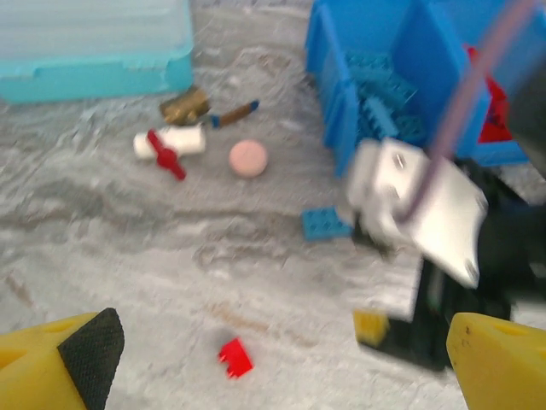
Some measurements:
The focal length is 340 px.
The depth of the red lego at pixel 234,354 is 31.0 cm.
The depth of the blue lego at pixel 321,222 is 38.7 cm.
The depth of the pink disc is 41.8 cm.
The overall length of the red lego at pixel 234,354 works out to 3.1 cm.
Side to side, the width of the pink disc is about 4.7 cm.
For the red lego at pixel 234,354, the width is 2.0 cm.
